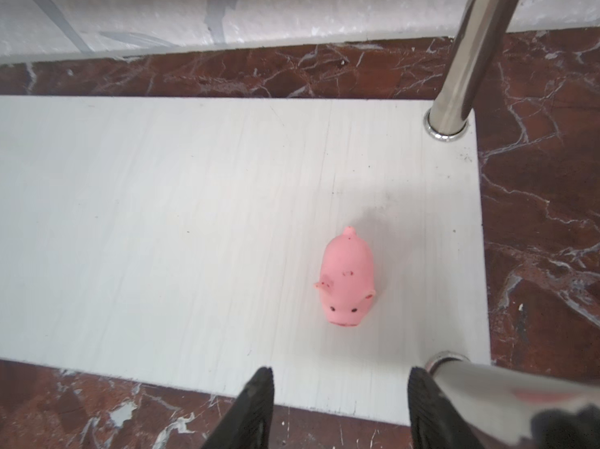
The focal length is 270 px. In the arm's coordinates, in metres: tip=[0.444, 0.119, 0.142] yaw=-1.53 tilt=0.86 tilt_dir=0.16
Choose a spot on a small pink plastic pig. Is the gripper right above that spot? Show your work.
Small pink plastic pig: at (346, 283)
Where the gripper would land: (350, 365)
Error right in the image ≈ 0.002 m
Error up in the image ≈ 0.039 m
Image right, in the arm's axes = (cos(yaw), sin(yaw)) = (cos(-1.53), sin(-1.53)) = (0.041, -0.999)
Image up, in the arm's axes = (-sin(yaw), cos(yaw)) = (0.999, 0.041)
Move = error right * image right + error up * image up = 0.002 * (0.041, -0.999) + 0.039 * (0.999, 0.041) = (0.039, 0.000) m
New position = tip + move = (0.444, 0.119) + (0.039, 0.000) = (0.483, 0.119) m
Distance to move = sqrt(0.039^2 + 0.000^2) = 0.039 m
Lined up (within 0.02 m)? 0.039 >= 0.02, so no
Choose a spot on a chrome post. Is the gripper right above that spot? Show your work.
Chrome post: at (492, 8)
Where the gripper would land: (350, 365)
Error right in the image ≈ 0.074 m
Error up in the image ≈ 0.139 m
Image right, in the arm's axes = (cos(yaw), sin(yaw)) = (cos(-1.53), sin(-1.53)) = (0.041, -0.999)
Image up, in the arm's axes = (-sin(yaw), cos(yaw)) = (0.999, 0.041)
Move = error right * image right + error up * image up = 0.074 * (0.041, -0.999) + 0.139 * (0.999, 0.041) = (0.142, -0.068) m
New position = tip + move = (0.444, 0.119) + (0.142, -0.068) = (0.586, 0.051) m
Distance to move = sqrt(0.142^2 + (-0.068)^2) = 0.157 m
Lined up (within 0.02 m)? 0.157 >= 0.02, so no
